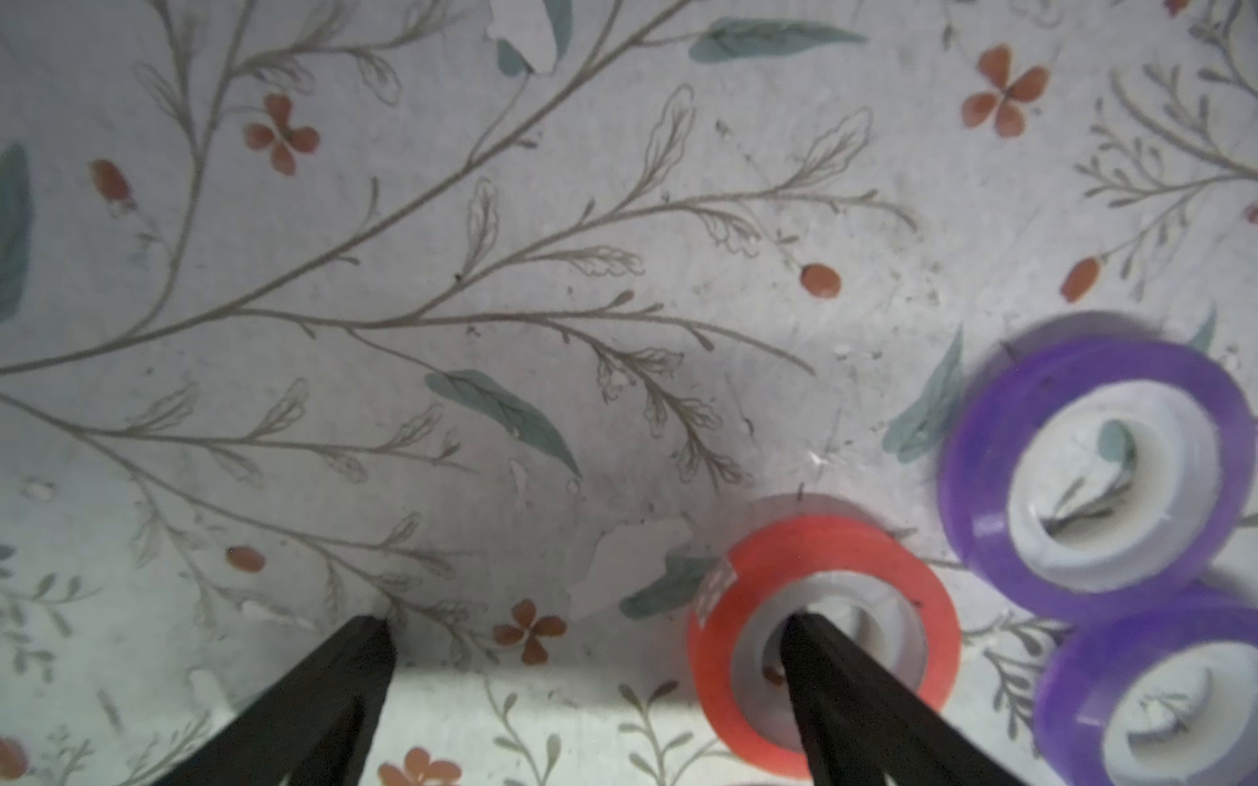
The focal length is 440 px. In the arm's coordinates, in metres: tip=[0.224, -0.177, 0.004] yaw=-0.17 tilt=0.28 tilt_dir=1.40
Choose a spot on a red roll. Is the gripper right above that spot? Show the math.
Red roll: at (821, 540)
Where the gripper would land: (598, 636)
Gap right in the image ≈ 0.045 m
Gap up in the image ≈ 0.023 m
Image right, in the arm's axes = (cos(yaw), sin(yaw)) = (cos(-0.17), sin(-0.17)) = (0.986, -0.169)
Image up, in the arm's axes = (-sin(yaw), cos(yaw)) = (0.169, 0.986)
Move = gap right · image right + gap up · image up = 0.045 · (0.986, -0.169) + 0.023 · (0.169, 0.986) = (0.048, 0.015) m
New position = tip + move = (0.224, -0.177) + (0.048, 0.015) = (0.272, -0.162) m
Distance to move = √(0.048² + 0.015²) = 0.050 m
Lined up (within 0.02 m)? 0.050 ≥ 0.02, so no
